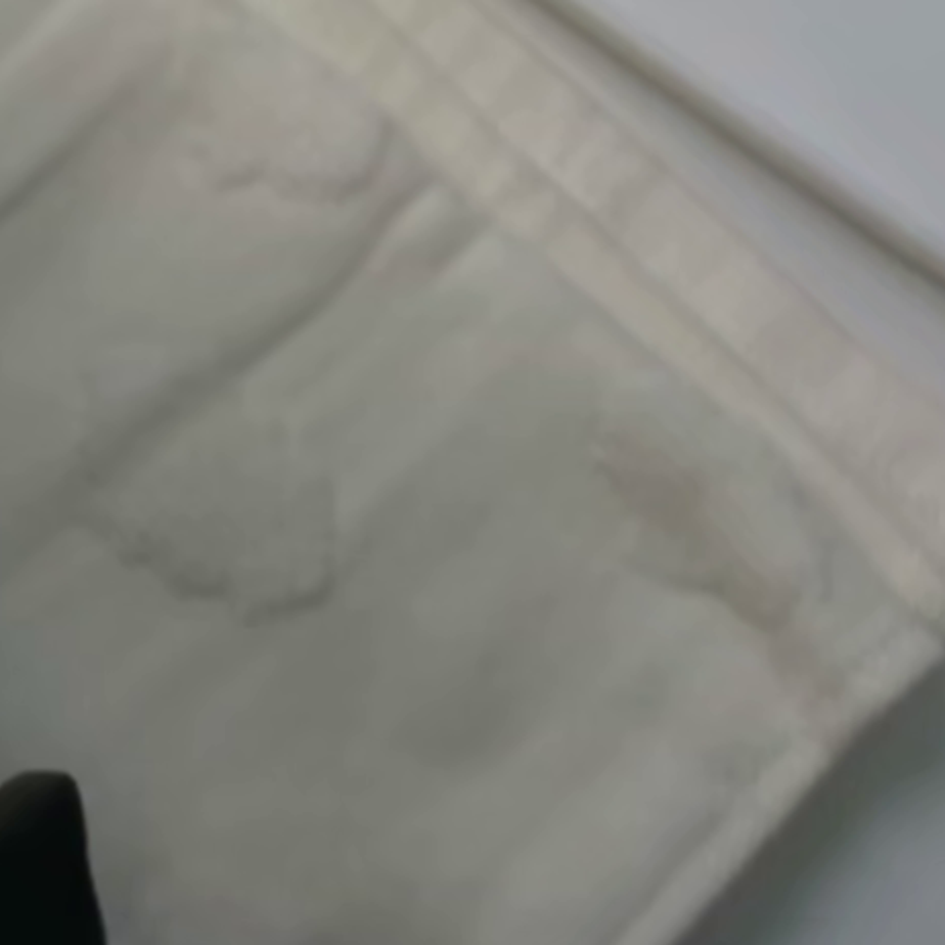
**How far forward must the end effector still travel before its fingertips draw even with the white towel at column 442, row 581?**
0.06 m.

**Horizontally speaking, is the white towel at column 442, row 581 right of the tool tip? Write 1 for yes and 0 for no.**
0

